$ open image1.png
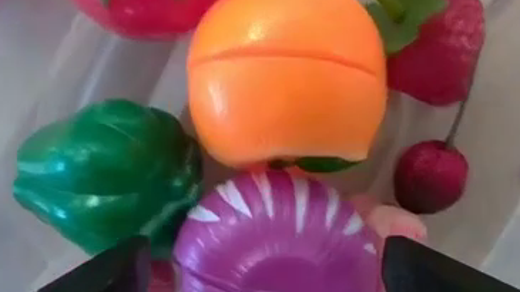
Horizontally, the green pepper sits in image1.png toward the left.
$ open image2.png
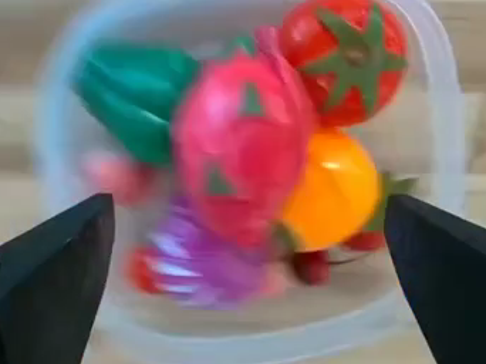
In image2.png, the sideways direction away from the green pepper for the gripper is right.
